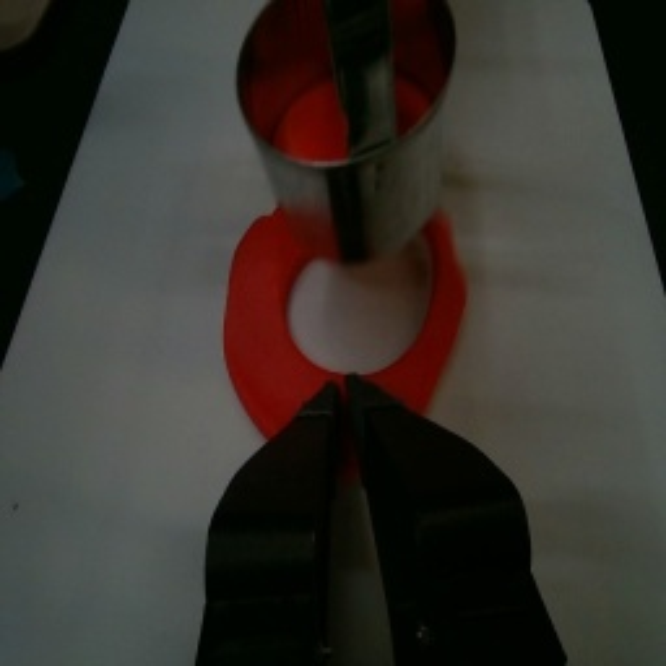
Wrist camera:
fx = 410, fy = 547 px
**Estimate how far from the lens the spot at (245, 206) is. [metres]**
0.191 m from the camera.

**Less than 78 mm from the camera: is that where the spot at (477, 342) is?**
No.

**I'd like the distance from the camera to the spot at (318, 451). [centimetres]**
I'd estimate 9.6 cm.

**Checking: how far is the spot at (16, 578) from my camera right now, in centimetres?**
Its depth is about 14.0 cm.

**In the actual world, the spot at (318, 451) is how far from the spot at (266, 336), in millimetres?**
~67 mm

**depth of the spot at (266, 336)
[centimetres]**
I'd estimate 15.6 cm.

